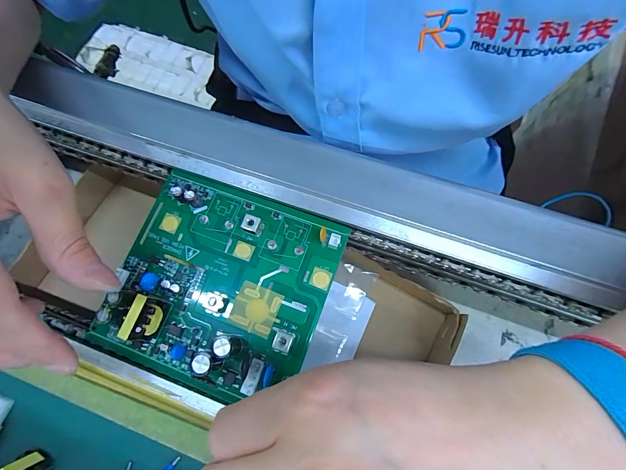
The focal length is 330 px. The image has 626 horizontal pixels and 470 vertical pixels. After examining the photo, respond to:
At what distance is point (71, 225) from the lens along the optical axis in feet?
0.468

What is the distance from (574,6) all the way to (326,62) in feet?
0.362

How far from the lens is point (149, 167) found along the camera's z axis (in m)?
0.228

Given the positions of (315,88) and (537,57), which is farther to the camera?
(315,88)

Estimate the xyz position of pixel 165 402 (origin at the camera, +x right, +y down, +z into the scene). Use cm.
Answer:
(-8.2, 9.3, 17.0)

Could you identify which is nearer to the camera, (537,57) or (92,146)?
(537,57)

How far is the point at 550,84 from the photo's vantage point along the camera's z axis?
177mm

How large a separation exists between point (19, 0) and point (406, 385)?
1.159ft

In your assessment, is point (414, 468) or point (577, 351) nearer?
point (414, 468)

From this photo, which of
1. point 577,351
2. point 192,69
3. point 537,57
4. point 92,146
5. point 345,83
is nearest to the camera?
point 577,351

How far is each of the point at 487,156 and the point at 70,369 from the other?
0.400 m

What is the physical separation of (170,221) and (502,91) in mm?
210

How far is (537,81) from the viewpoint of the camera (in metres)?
0.176

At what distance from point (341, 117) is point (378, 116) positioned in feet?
0.081

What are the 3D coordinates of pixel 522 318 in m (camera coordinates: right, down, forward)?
(0.185, 0.075, 0.296)

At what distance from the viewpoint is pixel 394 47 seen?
0.189 metres

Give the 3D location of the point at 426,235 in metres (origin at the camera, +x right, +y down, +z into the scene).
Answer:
(0.068, 0.001, 0.203)

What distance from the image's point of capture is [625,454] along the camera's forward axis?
0.097 m

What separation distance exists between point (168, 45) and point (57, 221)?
930 mm

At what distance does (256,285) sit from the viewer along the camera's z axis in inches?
7.89

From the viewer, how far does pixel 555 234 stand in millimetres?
197

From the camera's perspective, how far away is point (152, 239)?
0.208m

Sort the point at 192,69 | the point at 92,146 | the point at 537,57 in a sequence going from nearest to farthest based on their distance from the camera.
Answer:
the point at 537,57 → the point at 92,146 → the point at 192,69
